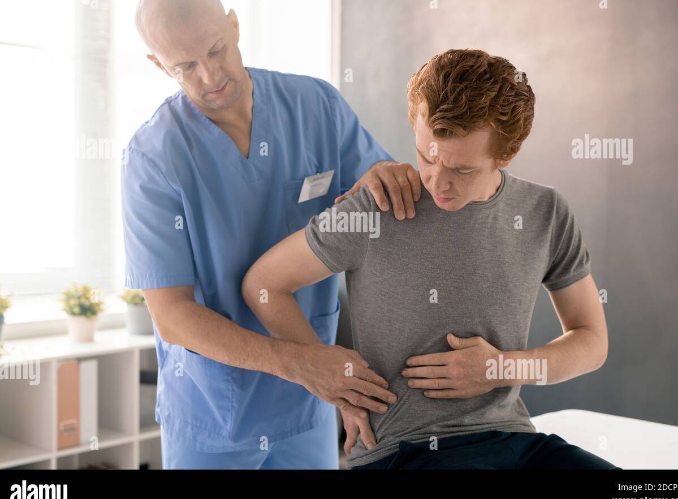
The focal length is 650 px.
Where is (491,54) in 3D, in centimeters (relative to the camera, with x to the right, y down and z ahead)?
(68, -87, 287)

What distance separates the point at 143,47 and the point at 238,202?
220 cm

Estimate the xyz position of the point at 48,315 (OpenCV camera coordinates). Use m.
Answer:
(-1.35, 0.31, 3.05)

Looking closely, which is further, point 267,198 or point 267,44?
point 267,44

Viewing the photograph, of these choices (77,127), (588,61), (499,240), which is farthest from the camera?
(77,127)

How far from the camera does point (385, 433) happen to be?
1202mm

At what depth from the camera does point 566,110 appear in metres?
2.66

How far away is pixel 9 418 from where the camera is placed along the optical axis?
9.05 feet

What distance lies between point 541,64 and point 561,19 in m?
0.19

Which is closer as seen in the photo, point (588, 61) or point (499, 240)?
point (499, 240)

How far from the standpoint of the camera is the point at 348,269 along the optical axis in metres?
1.23

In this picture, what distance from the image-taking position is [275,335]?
1.27m

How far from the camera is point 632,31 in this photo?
2.45 meters

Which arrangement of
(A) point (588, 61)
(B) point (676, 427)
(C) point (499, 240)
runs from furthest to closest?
(A) point (588, 61) → (B) point (676, 427) → (C) point (499, 240)

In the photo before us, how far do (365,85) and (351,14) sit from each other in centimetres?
43

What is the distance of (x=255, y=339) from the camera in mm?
1219

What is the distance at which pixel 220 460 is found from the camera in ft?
4.77

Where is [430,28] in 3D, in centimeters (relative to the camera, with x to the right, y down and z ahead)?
(45, -108, 317)

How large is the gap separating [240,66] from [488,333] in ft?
2.42

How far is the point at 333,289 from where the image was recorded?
1532 mm

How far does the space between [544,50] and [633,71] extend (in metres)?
0.39

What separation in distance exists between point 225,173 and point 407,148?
6.70ft

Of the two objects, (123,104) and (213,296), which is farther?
(123,104)
